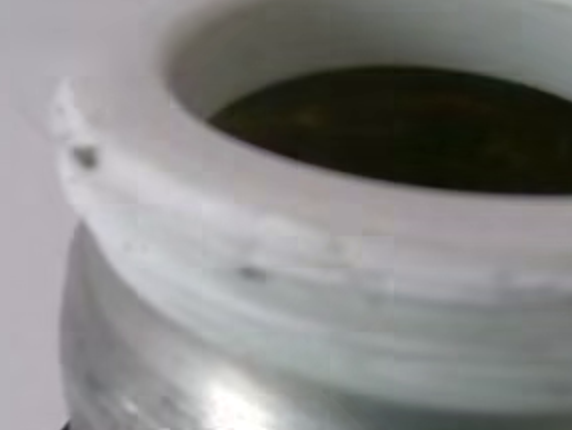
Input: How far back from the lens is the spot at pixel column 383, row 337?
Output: 63 millimeters
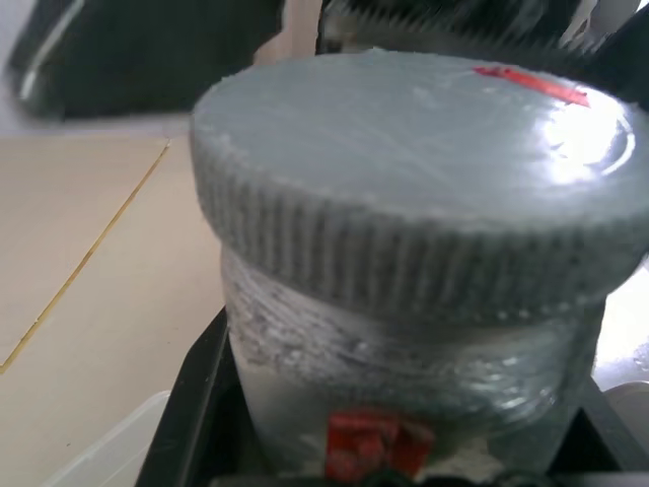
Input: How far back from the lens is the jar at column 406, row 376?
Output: 53 millimeters
